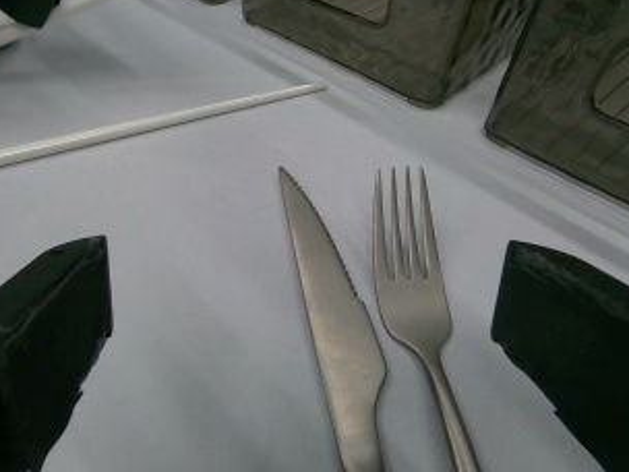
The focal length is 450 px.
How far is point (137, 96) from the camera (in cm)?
24.7
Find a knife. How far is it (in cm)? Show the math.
Position in the image: (342, 334)
Edge pixels: (311, 323), (364, 312)
Apparent span = √((364 - 311)² + (323 - 312)²) = 54 px
Physical span ≈ 1.8 cm
Depth = focal length × physical span / apparent span = 450 × 1.8 / 54 = 15.0 cm
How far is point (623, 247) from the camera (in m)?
0.164
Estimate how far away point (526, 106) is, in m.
0.188
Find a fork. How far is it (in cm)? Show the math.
Position in the image: (410, 290)
Edge pixels: (387, 329), (450, 317)
Apparent span = √((450 - 387)² + (329 - 317)²) = 64 px
Physical span ≈ 2.2 cm
Depth = focal length × physical span / apparent span = 450 × 2.2 / 64 = 15.5 cm
